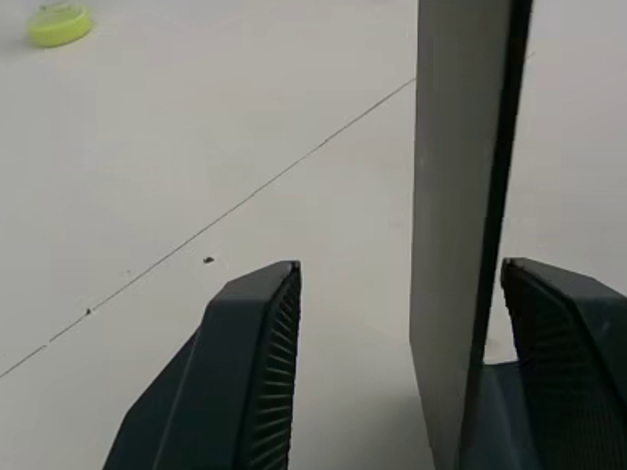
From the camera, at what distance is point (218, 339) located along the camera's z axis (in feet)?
0.238

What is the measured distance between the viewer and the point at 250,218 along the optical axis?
0.242 metres

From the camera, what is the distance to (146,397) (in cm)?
7.0

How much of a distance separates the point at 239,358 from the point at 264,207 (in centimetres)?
17.8

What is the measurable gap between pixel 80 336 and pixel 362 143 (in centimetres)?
13.3

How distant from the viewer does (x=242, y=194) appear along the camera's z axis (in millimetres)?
254

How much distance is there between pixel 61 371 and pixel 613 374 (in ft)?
0.584

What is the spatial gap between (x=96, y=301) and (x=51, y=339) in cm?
1.9

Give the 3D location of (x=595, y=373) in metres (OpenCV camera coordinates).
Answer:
(0.030, 0.015, 0.065)

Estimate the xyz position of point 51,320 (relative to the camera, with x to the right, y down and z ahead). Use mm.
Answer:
(-88, 29, 219)

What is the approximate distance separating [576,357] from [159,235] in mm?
195

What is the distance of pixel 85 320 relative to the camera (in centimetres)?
21.7

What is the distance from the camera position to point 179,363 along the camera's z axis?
0.242 feet

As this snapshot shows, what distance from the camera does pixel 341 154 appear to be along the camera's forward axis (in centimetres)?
26.3

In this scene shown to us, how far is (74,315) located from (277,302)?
15.8cm

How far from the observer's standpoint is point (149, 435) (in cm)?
6.5

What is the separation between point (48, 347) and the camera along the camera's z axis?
0.689 feet

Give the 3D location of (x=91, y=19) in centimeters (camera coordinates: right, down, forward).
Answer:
(-14.6, -14.3, 42.3)
